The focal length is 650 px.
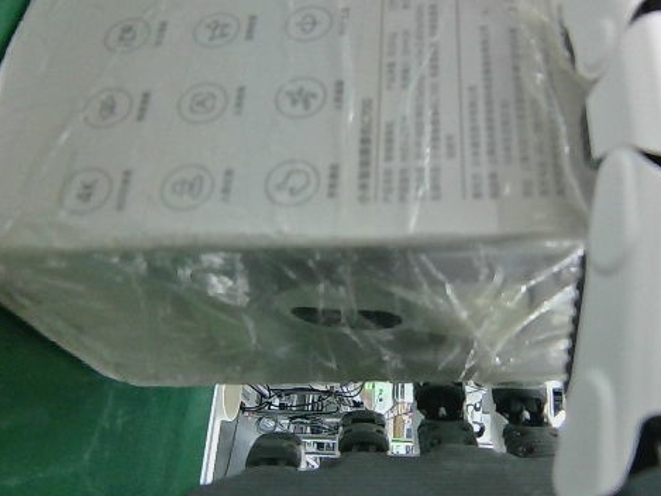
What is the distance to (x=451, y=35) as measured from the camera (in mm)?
107

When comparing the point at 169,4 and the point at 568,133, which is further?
the point at 169,4

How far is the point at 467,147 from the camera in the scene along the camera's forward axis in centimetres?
9.6

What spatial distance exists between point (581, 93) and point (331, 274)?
0.05 meters

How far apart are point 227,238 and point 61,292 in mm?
34

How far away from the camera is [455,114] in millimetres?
99

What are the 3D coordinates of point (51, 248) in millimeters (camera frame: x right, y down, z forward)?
(-40, 0, 98)

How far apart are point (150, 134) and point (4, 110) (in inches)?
1.03

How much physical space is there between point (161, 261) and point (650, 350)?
0.224 feet

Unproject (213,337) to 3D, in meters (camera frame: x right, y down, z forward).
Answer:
(-0.024, 0.018, 0.133)

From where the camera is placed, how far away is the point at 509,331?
11.6cm

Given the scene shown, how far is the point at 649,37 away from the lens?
79 mm

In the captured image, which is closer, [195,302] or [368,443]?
[195,302]

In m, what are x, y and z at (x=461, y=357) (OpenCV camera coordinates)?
(0.026, 0.022, 0.128)

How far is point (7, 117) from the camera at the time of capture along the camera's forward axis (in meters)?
0.11

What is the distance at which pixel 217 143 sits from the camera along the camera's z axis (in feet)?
0.34

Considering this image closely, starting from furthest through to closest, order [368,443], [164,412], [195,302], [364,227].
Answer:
[164,412] > [368,443] > [195,302] > [364,227]

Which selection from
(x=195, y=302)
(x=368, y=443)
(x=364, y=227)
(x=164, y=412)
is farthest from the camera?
(x=164, y=412)

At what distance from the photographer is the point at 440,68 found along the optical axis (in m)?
0.10

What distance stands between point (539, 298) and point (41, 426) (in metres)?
0.11

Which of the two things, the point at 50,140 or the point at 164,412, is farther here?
the point at 164,412

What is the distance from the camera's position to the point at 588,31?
8.7cm
